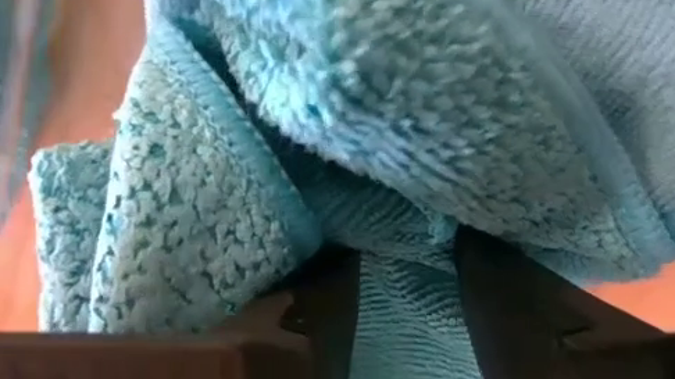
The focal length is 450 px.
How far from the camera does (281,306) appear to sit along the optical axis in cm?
6.7

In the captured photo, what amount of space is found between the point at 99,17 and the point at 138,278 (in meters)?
0.11

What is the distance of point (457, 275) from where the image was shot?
0.10 metres

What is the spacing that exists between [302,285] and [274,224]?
11 mm

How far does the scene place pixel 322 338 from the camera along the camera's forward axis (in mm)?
65

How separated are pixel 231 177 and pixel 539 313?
2.04 inches

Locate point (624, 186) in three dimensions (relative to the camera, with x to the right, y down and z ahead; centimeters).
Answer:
(5.7, 0.0, 8.4)

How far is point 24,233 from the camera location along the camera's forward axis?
168mm

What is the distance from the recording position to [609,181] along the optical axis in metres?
0.08

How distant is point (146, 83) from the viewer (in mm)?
78

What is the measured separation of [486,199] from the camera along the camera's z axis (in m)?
0.08

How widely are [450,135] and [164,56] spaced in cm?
5.1

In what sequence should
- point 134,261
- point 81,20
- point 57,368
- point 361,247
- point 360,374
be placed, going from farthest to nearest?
1. point 81,20
2. point 360,374
3. point 361,247
4. point 134,261
5. point 57,368

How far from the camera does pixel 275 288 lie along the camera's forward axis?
0.245 ft

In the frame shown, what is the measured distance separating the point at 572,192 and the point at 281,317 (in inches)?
2.30

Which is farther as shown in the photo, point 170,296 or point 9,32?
point 9,32

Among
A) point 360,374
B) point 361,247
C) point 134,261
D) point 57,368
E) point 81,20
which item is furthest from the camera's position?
point 81,20

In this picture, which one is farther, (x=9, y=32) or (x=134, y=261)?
(x=9, y=32)

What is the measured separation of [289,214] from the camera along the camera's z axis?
0.08 m

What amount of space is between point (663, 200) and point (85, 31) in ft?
0.56

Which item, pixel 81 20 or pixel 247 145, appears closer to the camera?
pixel 247 145

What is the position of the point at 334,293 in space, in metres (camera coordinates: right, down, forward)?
(0.000, 0.017, 0.073)

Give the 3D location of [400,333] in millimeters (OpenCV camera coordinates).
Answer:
(17, 37, 117)
